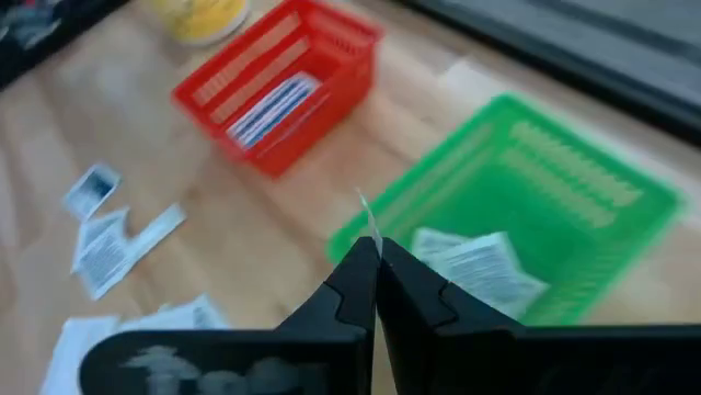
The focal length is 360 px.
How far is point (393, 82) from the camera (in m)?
0.323
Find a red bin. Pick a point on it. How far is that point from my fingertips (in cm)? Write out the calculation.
Where the fingertips would meet: pixel (382, 257), depth ≈ 10.9 cm
Red bin: pixel (308, 38), depth ≈ 34.9 cm
Forward = object depth - fingertip depth = 34.9 - 10.9 = 24.0 cm
Right of the fingertips ≈ -4.9 cm
Down from the fingertips ≈ -17.3 cm
Distance = √(forward² + right² + down²) = √(24.0² + (-4.9)² + (-17.3)²) = 30.0 cm
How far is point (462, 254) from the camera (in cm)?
22.9
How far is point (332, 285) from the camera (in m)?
0.075
